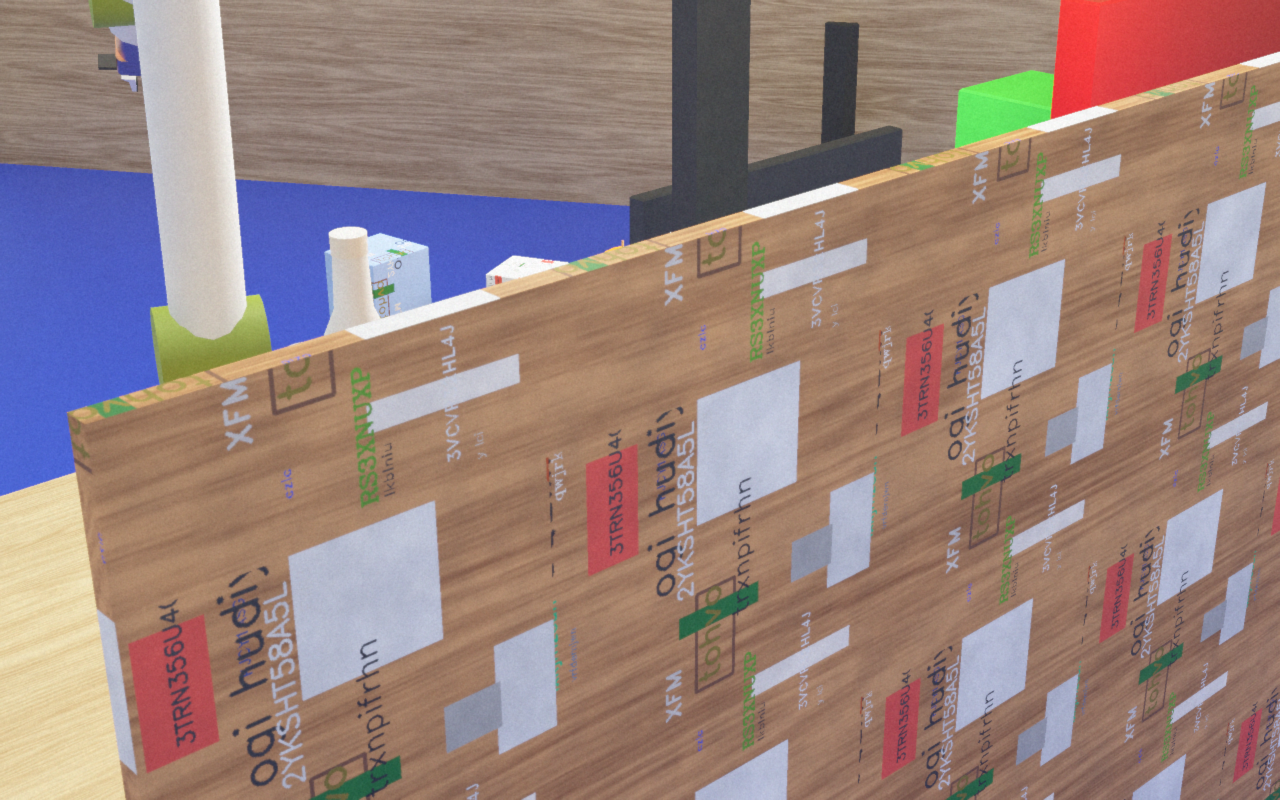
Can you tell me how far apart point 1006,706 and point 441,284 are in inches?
106.34

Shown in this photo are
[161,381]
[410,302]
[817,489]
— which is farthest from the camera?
[410,302]

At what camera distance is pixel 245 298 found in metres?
1.50

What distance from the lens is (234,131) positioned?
4852 millimetres

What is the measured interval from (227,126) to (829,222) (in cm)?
52.5

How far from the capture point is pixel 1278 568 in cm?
189.0

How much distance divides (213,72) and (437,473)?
1.707ft

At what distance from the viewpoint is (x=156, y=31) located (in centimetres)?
135.5

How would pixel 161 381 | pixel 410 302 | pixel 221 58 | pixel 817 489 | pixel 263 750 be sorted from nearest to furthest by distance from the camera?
1. pixel 263 750
2. pixel 817 489
3. pixel 221 58
4. pixel 161 381
5. pixel 410 302

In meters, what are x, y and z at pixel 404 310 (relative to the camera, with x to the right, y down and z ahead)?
(-0.227, -0.086, 1.682)

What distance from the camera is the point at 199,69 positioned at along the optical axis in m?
1.38

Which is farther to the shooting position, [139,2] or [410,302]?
[410,302]

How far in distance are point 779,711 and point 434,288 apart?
9.324 feet

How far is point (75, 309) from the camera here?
395.9 cm

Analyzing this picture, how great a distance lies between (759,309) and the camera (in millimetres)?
1179

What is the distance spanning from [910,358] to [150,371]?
2.61 m

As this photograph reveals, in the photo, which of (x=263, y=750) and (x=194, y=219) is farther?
(x=194, y=219)

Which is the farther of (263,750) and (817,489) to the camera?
(817,489)

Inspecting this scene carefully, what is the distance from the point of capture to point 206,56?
4.512 feet

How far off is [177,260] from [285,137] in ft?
11.40

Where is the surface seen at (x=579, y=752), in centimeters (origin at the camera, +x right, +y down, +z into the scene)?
(-4.1, 23.9, 118.6)

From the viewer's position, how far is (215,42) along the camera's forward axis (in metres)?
1.38

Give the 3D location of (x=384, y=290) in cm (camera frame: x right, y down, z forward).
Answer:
(-24.2, -10.4, 165.4)
